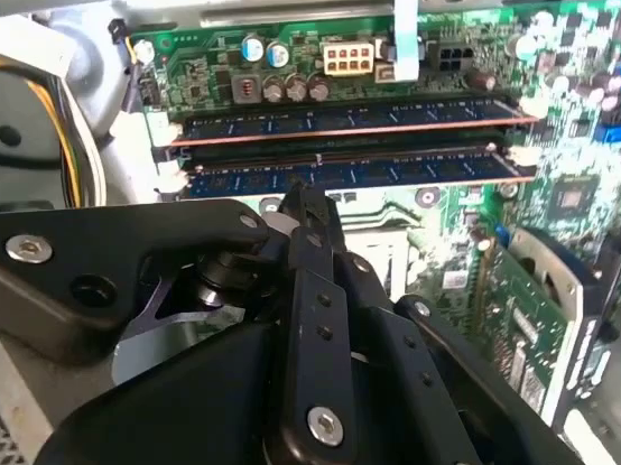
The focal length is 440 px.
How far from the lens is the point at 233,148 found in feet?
0.603

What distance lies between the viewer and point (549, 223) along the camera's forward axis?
0.746 ft

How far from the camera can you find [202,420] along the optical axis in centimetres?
6.2

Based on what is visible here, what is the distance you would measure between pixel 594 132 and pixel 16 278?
8.98 inches

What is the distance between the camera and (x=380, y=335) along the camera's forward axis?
91 millimetres

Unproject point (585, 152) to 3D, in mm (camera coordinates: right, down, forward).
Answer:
(128, -37, 209)

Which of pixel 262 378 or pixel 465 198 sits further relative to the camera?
pixel 465 198

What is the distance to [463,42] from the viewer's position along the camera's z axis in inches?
7.01

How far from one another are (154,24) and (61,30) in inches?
1.52

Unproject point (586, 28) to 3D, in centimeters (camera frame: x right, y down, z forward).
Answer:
(11.2, -8.3, 18.0)

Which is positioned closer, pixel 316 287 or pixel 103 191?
pixel 316 287

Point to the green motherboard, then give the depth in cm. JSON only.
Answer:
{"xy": [566, 194], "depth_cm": 21.9}

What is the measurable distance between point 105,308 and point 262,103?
5.13 inches

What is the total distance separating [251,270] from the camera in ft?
0.343

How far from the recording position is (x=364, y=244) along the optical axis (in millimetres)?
221

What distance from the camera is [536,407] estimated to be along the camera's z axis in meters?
0.194

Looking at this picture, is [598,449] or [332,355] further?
[598,449]
